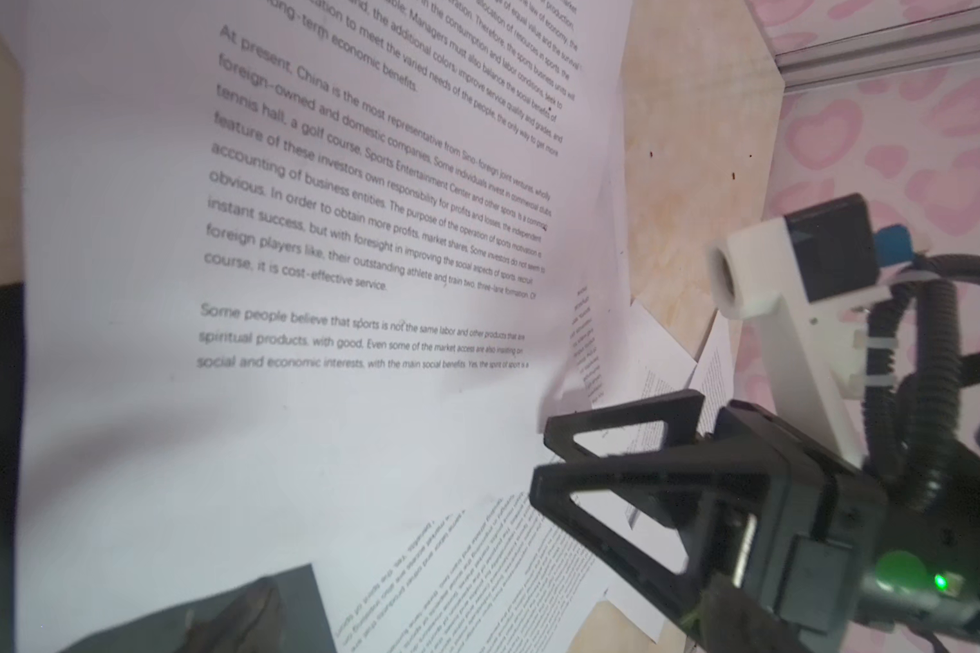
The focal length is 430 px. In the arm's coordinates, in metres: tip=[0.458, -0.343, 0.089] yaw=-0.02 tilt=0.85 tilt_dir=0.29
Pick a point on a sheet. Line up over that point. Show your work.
Sheet: pixel (313, 151)
Where the gripper would land: (311, 480)
Offset right in the image ≈ 0.008 m
Offset up in the image ≈ 0.096 m
Image right, in the arm's axes = (cos(yaw), sin(yaw)) = (cos(-0.02), sin(-0.02)) = (1.000, -0.020)
Image up, in the arm's axes = (-sin(yaw), cos(yaw)) = (0.020, 1.000)
Move = offset right × image right + offset up × image up = 0.008 × (1.000, -0.020) + 0.096 × (0.020, 1.000) = (0.010, 0.096) m
Goal = tip + move = (0.458, -0.343) + (0.010, 0.096) = (0.468, -0.247) m
Length of the move = √(0.010² + 0.096²) = 0.097 m
Already lined up (within 0.02 m)? 0.097 ≥ 0.02, so no
